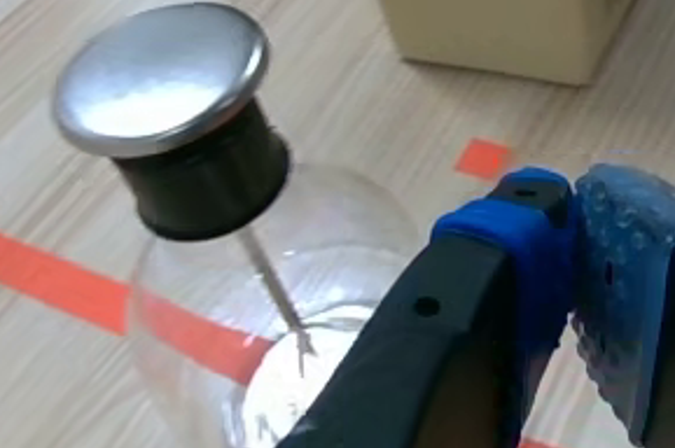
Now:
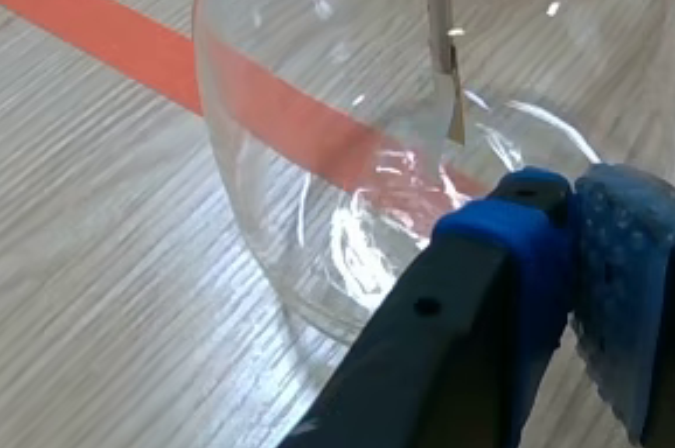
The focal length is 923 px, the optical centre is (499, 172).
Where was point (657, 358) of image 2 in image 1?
on the gripper
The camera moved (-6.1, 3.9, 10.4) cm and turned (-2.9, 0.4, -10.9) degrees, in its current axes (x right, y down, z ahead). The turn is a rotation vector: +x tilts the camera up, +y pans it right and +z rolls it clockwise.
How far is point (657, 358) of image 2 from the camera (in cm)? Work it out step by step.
In image 1: it moves with the camera, so can't triangulate
Estimated depth ≈ 10.6 cm
